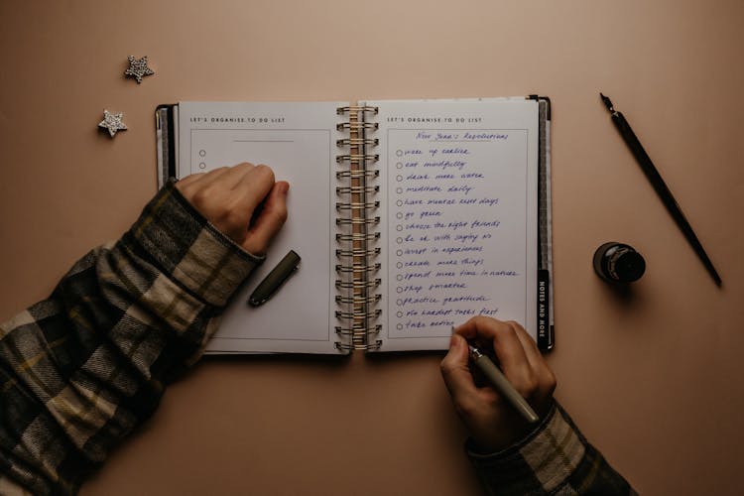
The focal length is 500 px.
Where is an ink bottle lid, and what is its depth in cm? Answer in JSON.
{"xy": [618, 263], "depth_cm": 39.9}
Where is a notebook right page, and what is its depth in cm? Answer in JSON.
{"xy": [455, 215], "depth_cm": 42.1}
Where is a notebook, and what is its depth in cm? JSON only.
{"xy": [385, 215], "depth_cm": 41.9}
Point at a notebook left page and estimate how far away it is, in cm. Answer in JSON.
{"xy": [302, 229], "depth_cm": 41.6}
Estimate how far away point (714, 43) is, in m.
0.436
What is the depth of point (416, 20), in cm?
42.2
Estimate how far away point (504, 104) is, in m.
0.418
